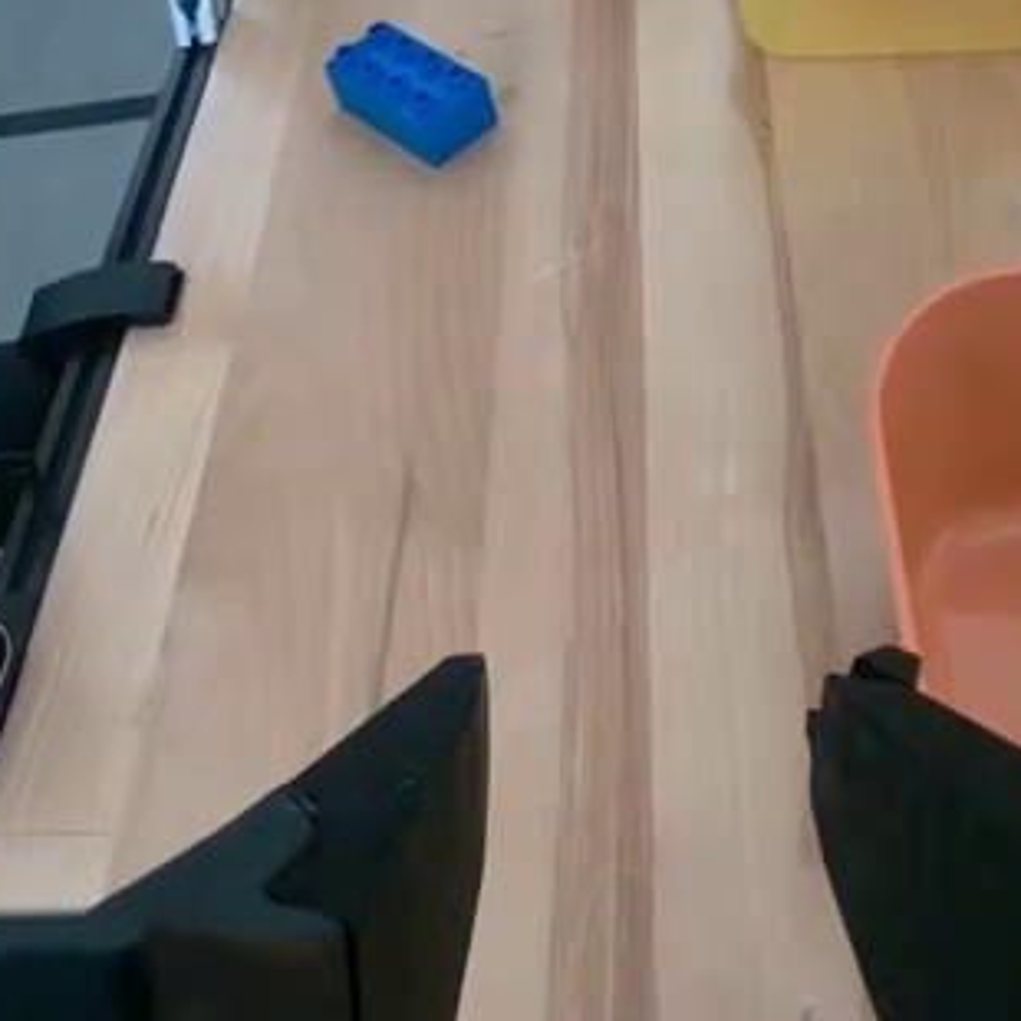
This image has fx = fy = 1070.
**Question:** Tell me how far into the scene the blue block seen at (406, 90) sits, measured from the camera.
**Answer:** 38.7 centimeters, roughly.

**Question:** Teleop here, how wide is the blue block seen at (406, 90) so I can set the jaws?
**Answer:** Approximately 3.7 centimeters.

